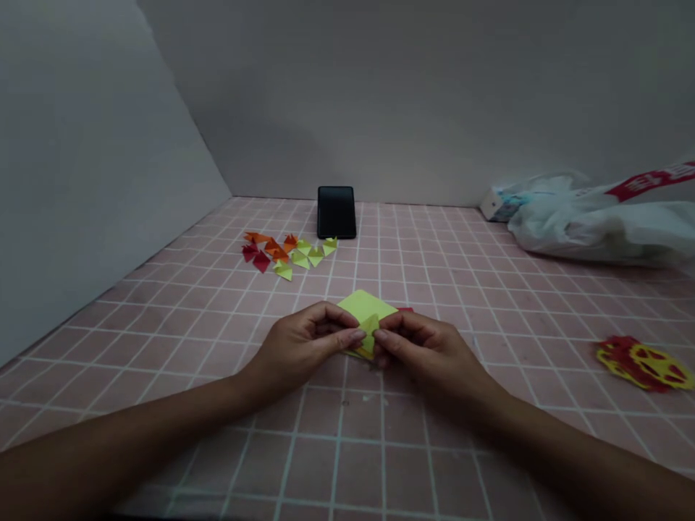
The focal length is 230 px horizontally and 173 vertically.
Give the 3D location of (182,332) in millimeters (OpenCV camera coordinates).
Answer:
(-208, 121, 278)

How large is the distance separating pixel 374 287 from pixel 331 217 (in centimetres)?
21.3

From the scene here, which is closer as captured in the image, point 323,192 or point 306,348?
point 306,348

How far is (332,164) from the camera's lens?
22.47 inches

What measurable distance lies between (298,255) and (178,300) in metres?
0.196

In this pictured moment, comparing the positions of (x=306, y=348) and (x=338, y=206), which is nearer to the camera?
(x=306, y=348)

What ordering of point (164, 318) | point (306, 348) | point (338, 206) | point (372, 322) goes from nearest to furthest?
point (306, 348) → point (372, 322) → point (164, 318) → point (338, 206)

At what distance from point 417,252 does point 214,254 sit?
1.204ft

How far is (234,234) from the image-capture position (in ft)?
1.462

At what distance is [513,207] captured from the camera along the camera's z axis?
47.8 cm

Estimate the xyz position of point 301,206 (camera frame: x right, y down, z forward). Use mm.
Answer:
(-111, -173, 551)

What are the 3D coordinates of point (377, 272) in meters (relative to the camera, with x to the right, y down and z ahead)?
(0.051, 0.027, 0.378)

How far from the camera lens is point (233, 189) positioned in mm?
555

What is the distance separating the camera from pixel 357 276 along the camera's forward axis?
0.368 metres

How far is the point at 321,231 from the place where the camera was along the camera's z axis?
0.447 m

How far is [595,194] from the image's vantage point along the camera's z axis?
1.339ft

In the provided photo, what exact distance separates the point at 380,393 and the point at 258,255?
0.320m

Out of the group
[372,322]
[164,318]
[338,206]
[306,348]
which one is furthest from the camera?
[338,206]

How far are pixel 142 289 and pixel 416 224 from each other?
1.688 ft

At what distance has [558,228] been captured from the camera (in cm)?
39.1

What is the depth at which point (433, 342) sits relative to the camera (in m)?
0.202

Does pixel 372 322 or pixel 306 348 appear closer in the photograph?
pixel 306 348

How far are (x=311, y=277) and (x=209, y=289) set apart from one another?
15.3cm
